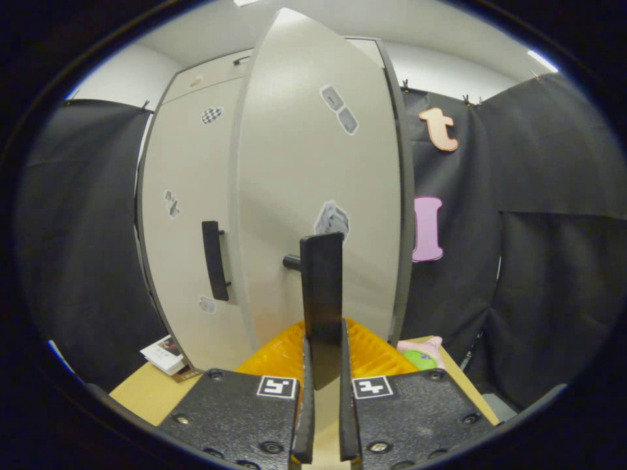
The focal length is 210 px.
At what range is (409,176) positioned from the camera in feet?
0.932

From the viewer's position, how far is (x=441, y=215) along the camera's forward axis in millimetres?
807

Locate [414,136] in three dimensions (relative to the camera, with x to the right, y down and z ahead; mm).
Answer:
(451, -518, 777)

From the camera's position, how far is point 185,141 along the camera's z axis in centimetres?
31.6

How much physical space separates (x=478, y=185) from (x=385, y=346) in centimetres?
107.5

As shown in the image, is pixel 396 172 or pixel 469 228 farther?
pixel 469 228

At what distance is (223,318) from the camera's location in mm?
361

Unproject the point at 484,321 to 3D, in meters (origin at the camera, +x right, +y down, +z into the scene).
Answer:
(1.012, 0.582, 0.830)

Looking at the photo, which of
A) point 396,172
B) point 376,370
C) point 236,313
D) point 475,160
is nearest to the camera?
point 376,370

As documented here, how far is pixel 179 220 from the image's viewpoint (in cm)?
33.4

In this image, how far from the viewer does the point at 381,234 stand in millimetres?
291

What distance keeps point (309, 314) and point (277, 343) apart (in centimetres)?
2.7

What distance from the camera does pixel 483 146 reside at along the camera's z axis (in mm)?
730

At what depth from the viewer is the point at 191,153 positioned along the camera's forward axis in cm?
31.6

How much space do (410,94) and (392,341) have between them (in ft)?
3.911

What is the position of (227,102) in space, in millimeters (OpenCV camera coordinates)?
(-170, -289, 303)

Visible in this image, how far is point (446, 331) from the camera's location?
0.889 metres

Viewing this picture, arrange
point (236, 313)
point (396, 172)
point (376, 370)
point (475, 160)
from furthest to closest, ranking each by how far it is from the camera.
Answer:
point (475, 160) > point (236, 313) > point (396, 172) > point (376, 370)

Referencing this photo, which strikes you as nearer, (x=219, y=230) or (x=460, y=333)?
(x=219, y=230)

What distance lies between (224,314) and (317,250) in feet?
1.129

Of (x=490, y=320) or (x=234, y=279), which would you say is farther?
(x=490, y=320)

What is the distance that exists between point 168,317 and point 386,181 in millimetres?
561

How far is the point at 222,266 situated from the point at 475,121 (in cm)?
134.9
